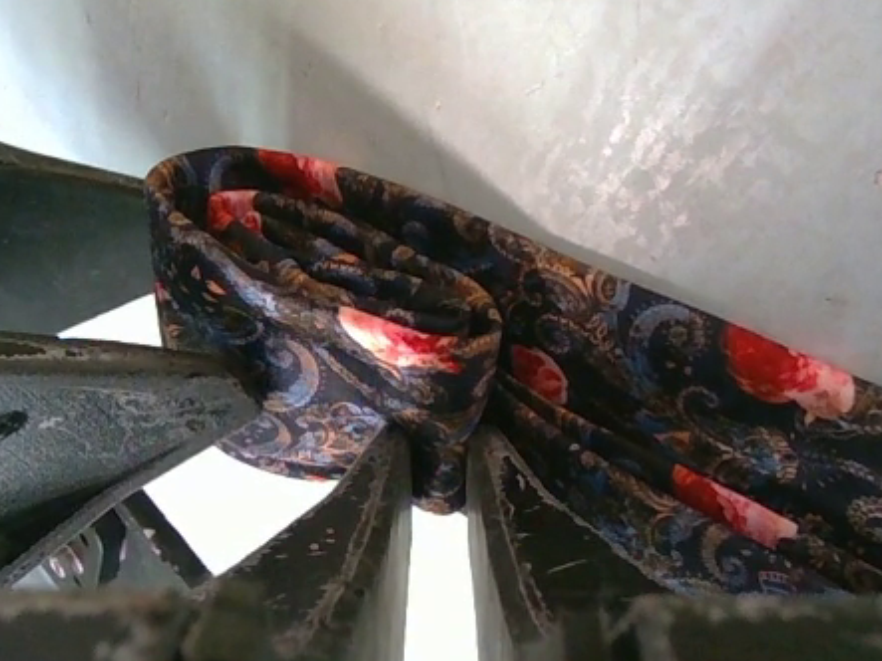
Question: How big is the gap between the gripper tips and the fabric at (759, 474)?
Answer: around 5cm

